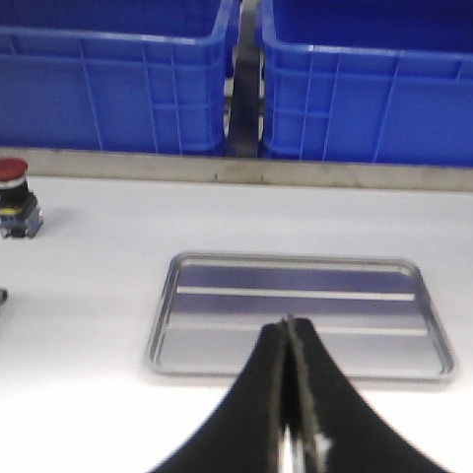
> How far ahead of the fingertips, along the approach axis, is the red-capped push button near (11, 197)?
The remaining forward travel before the fingers are even with the red-capped push button near (11, 197) is 34.3 cm.
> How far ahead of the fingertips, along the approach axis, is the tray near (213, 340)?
The remaining forward travel before the fingers are even with the tray near (213, 340) is 23.1 cm.
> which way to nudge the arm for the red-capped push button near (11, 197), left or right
To grasp the red-capped push button near (11, 197), the jaws have to slide left.
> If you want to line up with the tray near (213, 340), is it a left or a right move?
To line up with the tray near (213, 340), the gripper must shift left.
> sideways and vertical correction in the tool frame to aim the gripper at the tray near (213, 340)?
The alignment correction needed for the tray near (213, 340) in the gripper's own frame is 5.7 cm left and 15.0 cm down.
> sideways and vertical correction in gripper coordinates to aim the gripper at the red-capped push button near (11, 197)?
To line the gripper up with the red-capped push button near (11, 197) in its own frame, it should move 25.8 cm left and 6.7 cm down.
